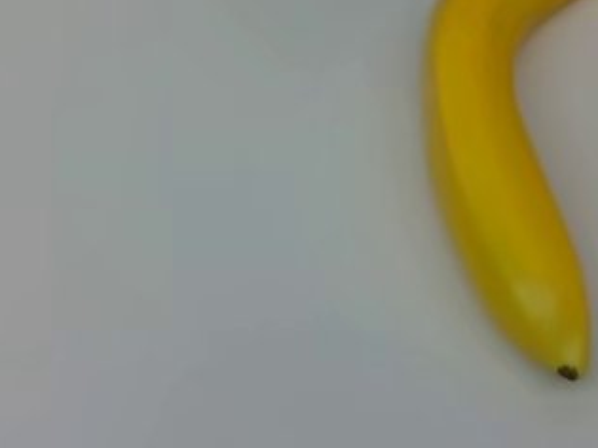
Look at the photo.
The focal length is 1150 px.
The estimated depth of the spot at pixel column 93, row 376 from the camera is 40.4 cm.
The spot at pixel column 251, row 143 sits 45.2 cm from the camera.
The distance between the lens and the spot at pixel column 128, row 333 is 41.2 cm.
Seen from the camera, the spot at pixel column 186, row 445 lies at a depth of 38.6 cm.
The straight-line distance between the spot at pixel column 473, row 306 and the spot at pixel column 310, row 405 is 6.6 cm.
The real-world distance between the spot at pixel column 139, row 380 and the spot at pixel column 93, row 376 is approximately 1.6 cm.
